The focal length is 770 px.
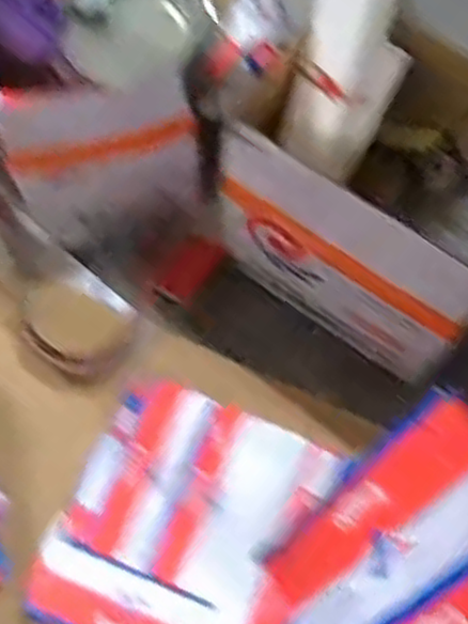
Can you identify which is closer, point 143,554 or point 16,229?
point 143,554

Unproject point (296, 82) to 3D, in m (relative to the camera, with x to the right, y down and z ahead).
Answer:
(0.079, -0.290, 0.955)

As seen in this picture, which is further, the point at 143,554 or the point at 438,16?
the point at 143,554

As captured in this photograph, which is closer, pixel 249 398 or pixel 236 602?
pixel 236 602

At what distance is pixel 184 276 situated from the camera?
1258mm

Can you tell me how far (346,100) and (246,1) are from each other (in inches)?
6.98

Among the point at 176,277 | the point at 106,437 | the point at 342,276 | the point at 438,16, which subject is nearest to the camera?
the point at 438,16

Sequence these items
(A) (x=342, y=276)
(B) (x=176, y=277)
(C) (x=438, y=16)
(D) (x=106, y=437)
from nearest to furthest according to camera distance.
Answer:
(C) (x=438, y=16)
(A) (x=342, y=276)
(D) (x=106, y=437)
(B) (x=176, y=277)

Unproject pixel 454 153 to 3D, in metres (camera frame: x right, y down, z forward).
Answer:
(0.300, -0.216, 1.036)

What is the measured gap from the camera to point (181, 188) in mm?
1182

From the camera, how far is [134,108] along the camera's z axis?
0.981 m

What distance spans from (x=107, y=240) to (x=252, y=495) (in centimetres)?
45.5

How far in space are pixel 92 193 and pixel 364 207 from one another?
50.2 cm

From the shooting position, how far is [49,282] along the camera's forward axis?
122.2 centimetres

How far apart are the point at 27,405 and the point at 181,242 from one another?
343 mm

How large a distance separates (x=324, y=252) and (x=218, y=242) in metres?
0.283

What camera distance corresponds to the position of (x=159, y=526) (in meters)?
1.060

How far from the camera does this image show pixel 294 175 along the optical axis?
87.3 centimetres

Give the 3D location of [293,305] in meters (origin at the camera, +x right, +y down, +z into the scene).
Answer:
(0.092, -0.013, 1.208)

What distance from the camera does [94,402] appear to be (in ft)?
3.981

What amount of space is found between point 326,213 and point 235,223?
0.231m

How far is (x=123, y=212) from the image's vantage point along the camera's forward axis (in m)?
1.208

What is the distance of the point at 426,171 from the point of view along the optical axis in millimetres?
1076
